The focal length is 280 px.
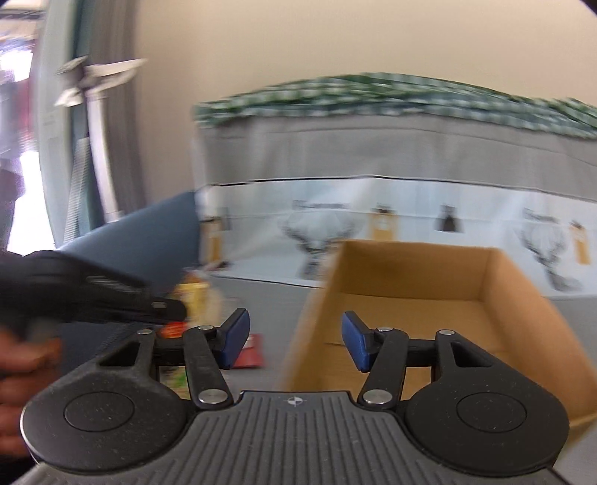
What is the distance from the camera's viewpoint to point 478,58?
1.948 feet

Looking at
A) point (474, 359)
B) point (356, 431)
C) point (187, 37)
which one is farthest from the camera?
point (187, 37)

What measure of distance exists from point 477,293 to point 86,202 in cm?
106.1

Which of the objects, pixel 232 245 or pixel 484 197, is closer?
pixel 484 197

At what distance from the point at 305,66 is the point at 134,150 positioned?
67.3 cm

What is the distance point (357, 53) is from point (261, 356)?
0.844m

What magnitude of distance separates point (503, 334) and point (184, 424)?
0.450 meters

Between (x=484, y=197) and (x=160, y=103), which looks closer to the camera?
(x=484, y=197)

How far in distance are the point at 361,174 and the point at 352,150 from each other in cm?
6.6

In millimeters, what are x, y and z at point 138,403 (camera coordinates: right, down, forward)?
(-35, 35, 49)

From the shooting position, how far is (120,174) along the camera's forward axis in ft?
2.721

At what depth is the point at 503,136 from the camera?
1.777ft

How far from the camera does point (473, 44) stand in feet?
1.902

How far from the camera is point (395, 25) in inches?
24.27

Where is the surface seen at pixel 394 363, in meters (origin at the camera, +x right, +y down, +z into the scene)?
(0.029, 0.033, 0.072)

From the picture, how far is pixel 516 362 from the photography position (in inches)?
10.71

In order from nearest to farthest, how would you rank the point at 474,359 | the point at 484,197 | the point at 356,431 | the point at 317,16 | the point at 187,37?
the point at 356,431
the point at 474,359
the point at 484,197
the point at 317,16
the point at 187,37

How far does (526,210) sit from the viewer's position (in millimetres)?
536

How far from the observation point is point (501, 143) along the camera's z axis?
0.547 meters

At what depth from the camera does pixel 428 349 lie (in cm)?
8.5

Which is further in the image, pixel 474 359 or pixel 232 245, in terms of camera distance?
pixel 232 245

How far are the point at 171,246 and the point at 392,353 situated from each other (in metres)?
0.627

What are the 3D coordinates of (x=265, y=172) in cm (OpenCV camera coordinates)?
(-7.8, -19.9, 70.0)
